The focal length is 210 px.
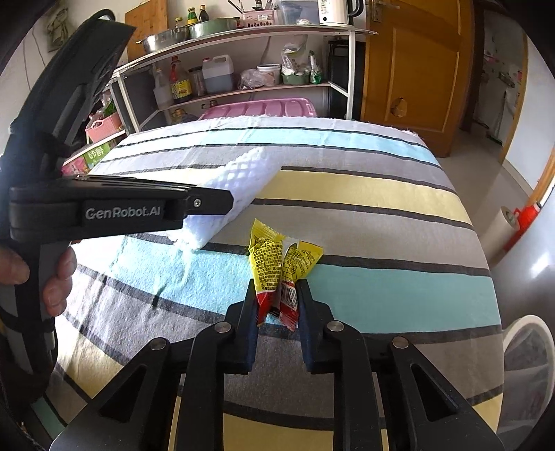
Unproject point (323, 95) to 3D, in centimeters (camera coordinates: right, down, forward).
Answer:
(27.5, -80.8, 104.4)

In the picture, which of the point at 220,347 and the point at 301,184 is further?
the point at 301,184

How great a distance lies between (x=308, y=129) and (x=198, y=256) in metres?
0.221

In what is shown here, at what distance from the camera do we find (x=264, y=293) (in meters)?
0.099

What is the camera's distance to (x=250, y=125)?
11.26 inches

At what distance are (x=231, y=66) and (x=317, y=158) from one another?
103.5cm

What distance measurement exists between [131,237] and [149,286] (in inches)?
2.49

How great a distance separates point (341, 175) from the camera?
195 millimetres

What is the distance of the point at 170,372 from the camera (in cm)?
5.7

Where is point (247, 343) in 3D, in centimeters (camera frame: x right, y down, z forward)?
(-1.1, 4.1, 7.2)

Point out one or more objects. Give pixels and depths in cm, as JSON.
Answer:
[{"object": "shelf rack", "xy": [243, 62], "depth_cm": 91.6}, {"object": "cloth", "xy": [382, 295], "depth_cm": 11.7}]

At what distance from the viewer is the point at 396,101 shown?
0.850 metres

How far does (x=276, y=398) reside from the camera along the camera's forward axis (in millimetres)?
87

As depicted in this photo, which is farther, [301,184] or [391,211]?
[301,184]

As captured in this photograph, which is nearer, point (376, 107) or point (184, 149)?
point (184, 149)

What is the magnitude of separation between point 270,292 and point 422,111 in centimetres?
137.0

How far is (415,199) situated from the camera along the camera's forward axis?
0.552ft

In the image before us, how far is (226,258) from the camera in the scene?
5.71 inches
